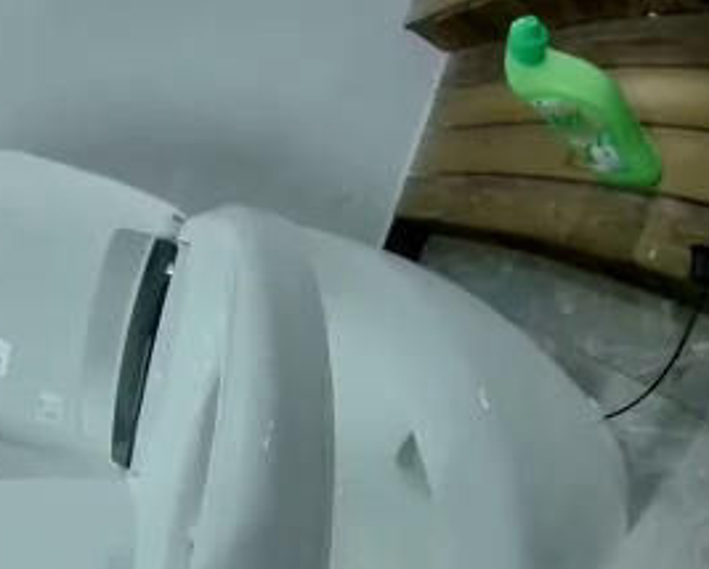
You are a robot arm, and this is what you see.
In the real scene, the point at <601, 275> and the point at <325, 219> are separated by 43.7 centimeters, point to point.
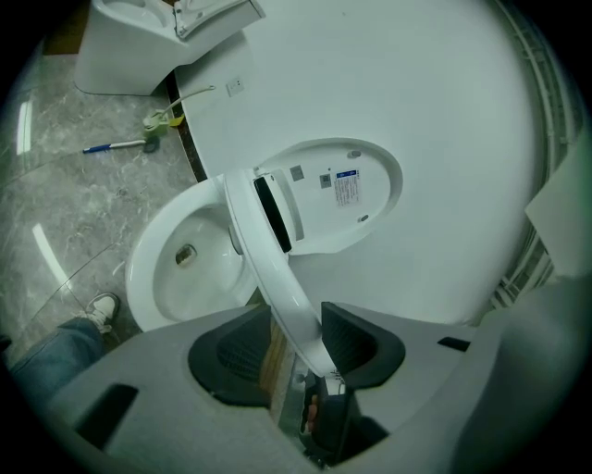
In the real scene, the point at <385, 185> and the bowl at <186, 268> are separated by 84.6 centimeters, point to point.
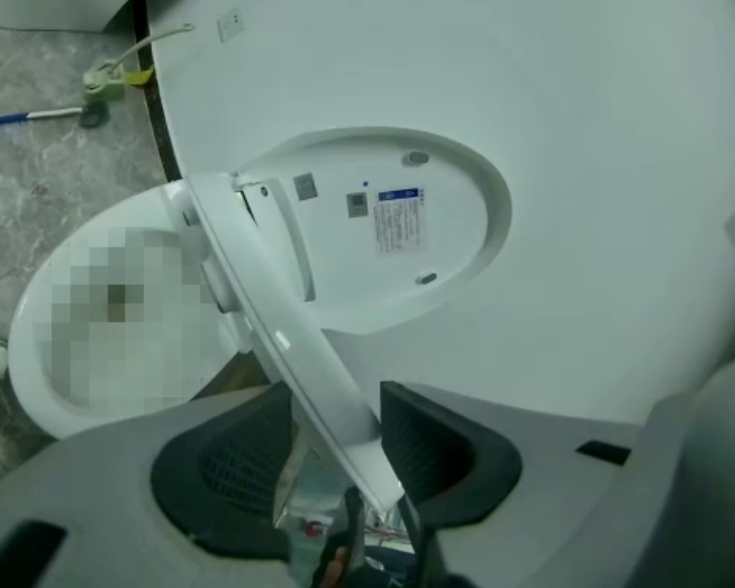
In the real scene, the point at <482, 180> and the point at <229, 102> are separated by 66.2 centimeters, point to point.
